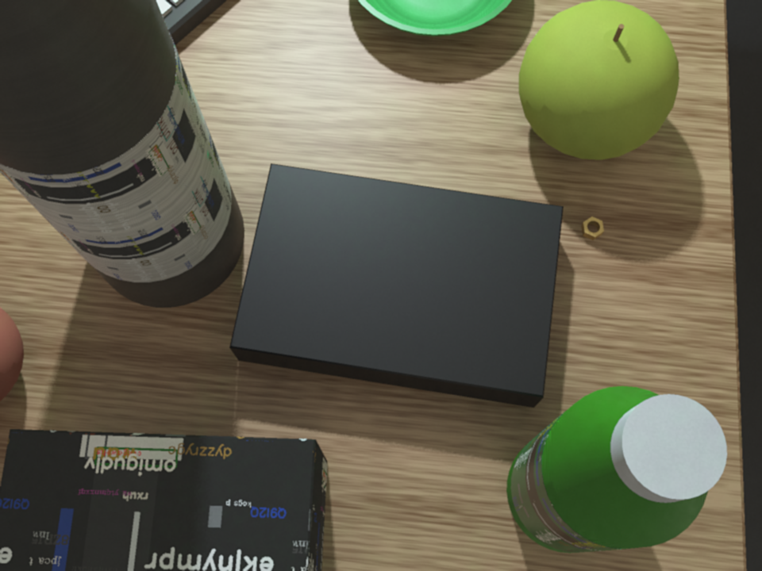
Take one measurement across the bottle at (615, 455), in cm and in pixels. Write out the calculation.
Real size: about 5.3 cm
Edge pixels: (610, 387), (622, 549)
Apparent size = sqrt((622 - 610)^2 + (549 - 387)^2) = 162 px
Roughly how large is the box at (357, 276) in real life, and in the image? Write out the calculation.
Real size: about 14.3 cm
Edge pixels: (248, 260), (552, 307)
Apparent size = sqrt((552 - 248)^2 + (307 - 260)^2) = 308 px
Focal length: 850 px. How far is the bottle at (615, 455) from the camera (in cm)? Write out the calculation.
Distance from the camera = focal length * real size / apparent size = 850 * 5.3 / 162 = 27.8 cm
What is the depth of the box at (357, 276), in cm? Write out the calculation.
Distance from the camera = focal length * real size / apparent size = 850 * 14.3 / 308 = 39.5 cm
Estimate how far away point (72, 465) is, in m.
0.324
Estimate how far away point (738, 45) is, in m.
1.189
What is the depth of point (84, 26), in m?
0.236
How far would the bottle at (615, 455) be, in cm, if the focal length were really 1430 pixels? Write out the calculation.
Distance from the camera = focal length * real size / apparent size = 1430 * 5.3 / 162 = 46.8 cm
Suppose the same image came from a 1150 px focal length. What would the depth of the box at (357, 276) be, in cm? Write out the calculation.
Distance from the camera = focal length * real size / apparent size = 1150 * 14.3 / 308 = 53.4 cm
